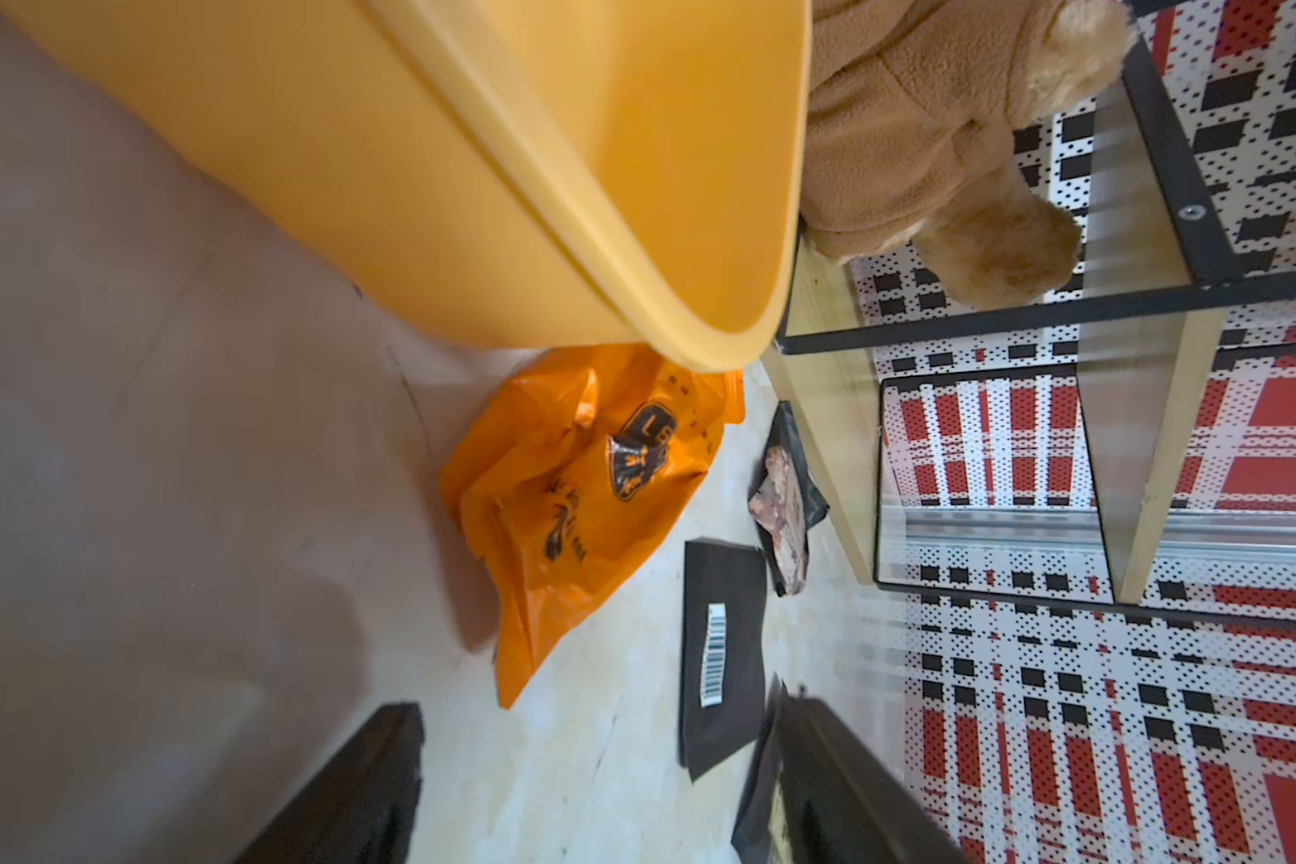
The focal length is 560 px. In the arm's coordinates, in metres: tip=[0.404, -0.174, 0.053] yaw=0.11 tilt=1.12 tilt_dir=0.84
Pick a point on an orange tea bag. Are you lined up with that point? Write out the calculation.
Orange tea bag: pixel (587, 491)
Going straight down, the gripper lands at: (439, 691)
Offset right in the picture ≈ 0.030 m
Offset up in the picture ≈ 0.039 m
Picture right, in the arm's axes = (cos(yaw), sin(yaw)) = (cos(0.11), sin(0.11)) = (0.994, 0.110)
Picture up, in the arm's axes = (-sin(yaw), cos(yaw)) = (-0.110, 0.994)
Move = offset right * picture right + offset up * picture up = 0.030 * (0.994, 0.110) + 0.039 * (-0.110, 0.994) = (0.026, 0.042) m
Target = tip + move = (0.404, -0.174) + (0.026, 0.042) = (0.430, -0.132) m
Length of the move = sqrt(0.026^2 + 0.042^2) = 0.049 m
Lined up (within 0.02 m)? 0.049 >= 0.02, so no
